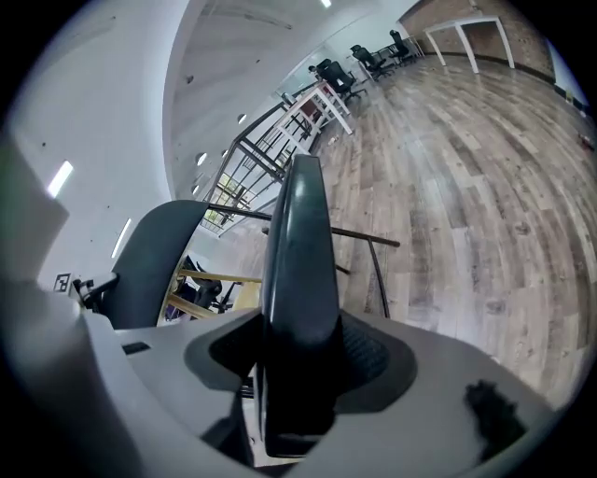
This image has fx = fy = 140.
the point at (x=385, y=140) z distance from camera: 100.6 cm
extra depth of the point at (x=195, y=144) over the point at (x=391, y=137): 338.4 cm
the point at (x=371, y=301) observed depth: 57.6 cm
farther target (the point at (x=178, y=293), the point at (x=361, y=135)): the point at (x=361, y=135)
